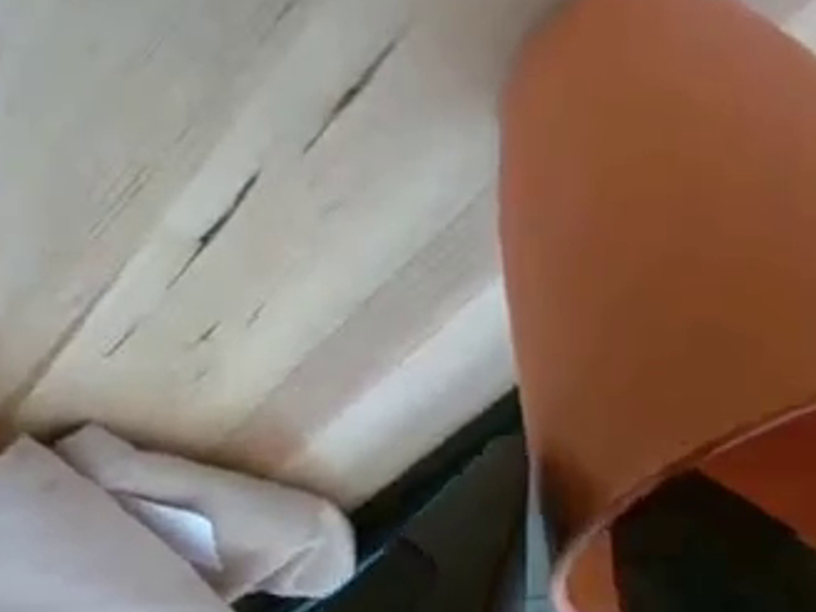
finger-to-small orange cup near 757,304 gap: 3.5 cm
